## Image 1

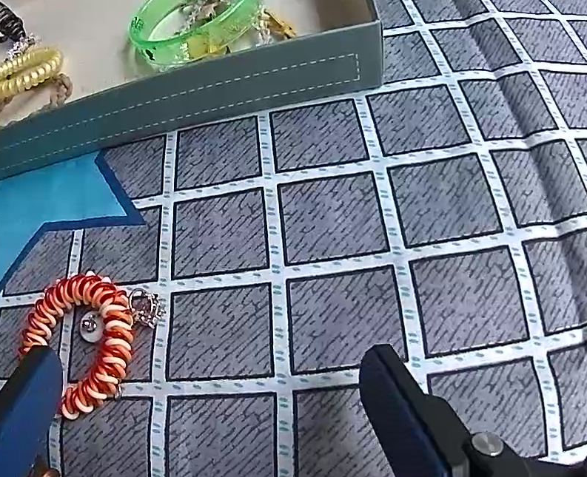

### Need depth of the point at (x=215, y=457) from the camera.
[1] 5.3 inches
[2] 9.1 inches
1

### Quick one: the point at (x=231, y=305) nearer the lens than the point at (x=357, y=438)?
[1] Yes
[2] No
2

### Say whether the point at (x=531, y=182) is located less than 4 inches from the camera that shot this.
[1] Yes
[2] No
2

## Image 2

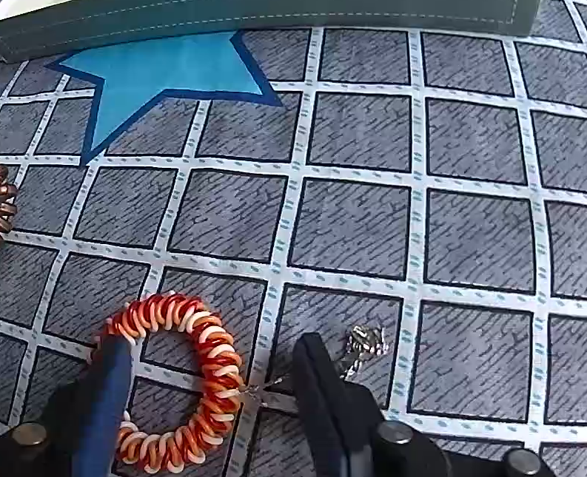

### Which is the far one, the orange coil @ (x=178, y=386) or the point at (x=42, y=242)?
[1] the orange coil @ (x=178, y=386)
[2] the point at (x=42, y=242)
2

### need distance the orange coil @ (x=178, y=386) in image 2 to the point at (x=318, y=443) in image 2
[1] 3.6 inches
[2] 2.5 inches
2

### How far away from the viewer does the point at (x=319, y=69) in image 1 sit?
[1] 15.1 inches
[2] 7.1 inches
2

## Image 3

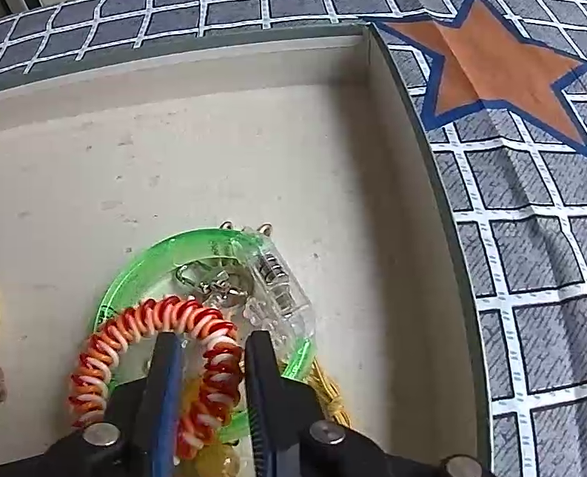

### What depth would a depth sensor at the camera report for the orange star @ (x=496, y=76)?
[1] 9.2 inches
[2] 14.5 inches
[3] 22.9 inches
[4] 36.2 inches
1

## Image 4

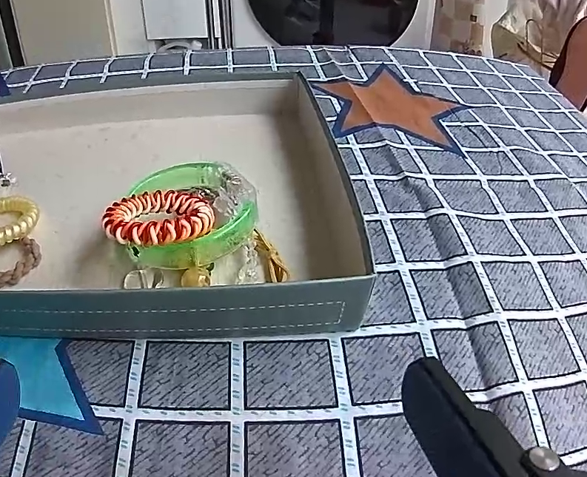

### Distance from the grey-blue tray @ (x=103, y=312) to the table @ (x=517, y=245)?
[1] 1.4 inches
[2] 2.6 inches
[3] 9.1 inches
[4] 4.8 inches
3

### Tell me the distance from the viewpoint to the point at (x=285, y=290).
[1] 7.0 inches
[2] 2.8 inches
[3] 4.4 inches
1

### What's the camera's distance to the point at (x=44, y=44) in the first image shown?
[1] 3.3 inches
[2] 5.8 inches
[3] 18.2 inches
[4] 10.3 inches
4

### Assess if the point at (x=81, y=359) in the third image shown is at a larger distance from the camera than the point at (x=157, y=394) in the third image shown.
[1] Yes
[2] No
1

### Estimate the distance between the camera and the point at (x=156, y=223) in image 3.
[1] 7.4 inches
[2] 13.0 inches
1

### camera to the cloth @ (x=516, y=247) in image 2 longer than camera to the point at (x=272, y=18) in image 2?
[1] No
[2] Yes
1

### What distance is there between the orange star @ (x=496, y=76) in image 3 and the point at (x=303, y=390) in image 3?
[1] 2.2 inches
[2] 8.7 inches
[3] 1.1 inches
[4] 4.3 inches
2

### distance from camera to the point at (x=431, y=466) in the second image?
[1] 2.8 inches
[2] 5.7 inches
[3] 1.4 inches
1

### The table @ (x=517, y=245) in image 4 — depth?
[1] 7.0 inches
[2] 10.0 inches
2

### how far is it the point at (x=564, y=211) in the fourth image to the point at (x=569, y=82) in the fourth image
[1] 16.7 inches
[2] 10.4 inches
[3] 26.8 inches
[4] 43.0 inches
3

